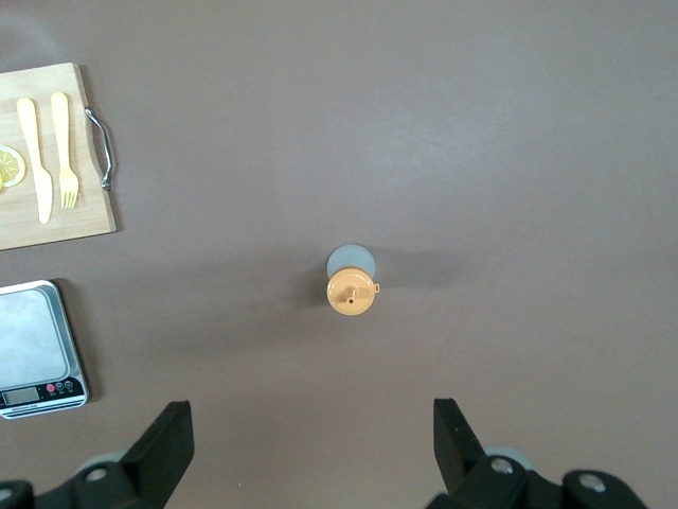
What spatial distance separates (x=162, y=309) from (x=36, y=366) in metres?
0.202

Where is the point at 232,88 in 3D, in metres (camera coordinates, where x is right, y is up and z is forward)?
(-0.154, 0.237, 0.578)

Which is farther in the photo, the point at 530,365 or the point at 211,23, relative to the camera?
the point at 530,365

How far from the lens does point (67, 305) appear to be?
2.065 ft

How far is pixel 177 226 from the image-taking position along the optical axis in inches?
23.94

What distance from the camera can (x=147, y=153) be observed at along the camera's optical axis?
594mm

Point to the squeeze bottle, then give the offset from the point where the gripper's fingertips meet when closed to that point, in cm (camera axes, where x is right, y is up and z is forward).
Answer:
(354, 287), offset (2.5, 2.5, 28.5)

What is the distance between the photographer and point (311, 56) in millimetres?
568

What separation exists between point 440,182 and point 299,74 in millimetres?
250

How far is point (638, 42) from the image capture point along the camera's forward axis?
1.811 ft

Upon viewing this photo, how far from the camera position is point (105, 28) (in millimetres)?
571

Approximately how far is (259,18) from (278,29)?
0.030m

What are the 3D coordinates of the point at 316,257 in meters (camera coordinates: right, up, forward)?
(-0.037, -0.001, 0.609)

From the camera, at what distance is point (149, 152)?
593 millimetres

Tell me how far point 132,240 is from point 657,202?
0.769 metres

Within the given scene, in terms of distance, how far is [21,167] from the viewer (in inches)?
22.96

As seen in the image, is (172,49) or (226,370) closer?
(172,49)

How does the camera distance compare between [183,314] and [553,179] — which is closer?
[553,179]
